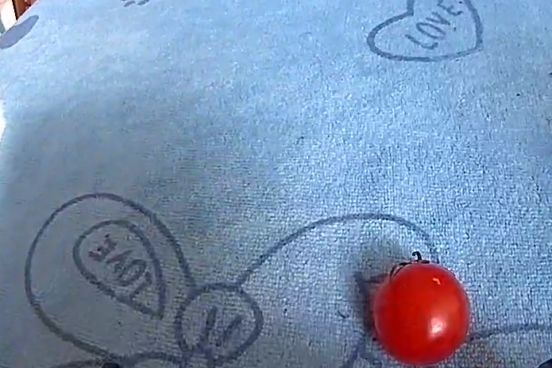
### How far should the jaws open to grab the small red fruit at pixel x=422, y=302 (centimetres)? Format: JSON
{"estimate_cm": 2.6}

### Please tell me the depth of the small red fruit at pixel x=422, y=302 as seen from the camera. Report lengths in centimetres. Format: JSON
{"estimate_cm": 12.1}

